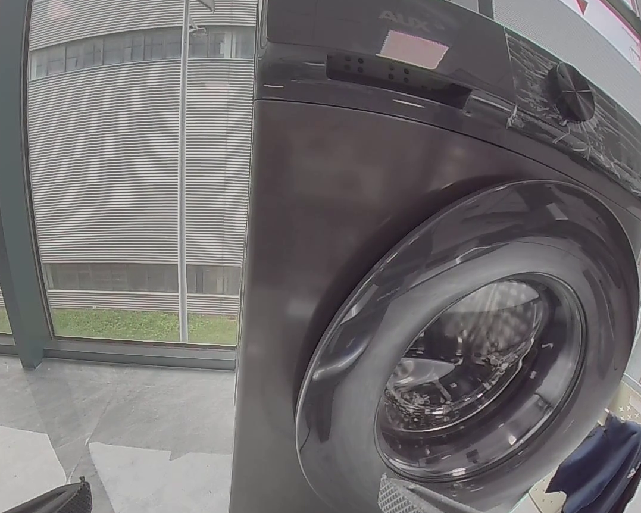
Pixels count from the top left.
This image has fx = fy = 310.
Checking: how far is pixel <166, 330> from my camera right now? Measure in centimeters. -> 100.8 cm.
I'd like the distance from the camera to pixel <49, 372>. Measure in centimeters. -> 76.6 cm.
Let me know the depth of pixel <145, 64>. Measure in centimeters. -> 80.2 cm.
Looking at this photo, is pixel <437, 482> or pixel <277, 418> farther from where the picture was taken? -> Pixel <437, 482>.
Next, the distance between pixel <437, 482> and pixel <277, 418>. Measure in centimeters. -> 28.5 cm.
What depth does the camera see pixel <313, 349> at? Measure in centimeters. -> 28.7 cm.
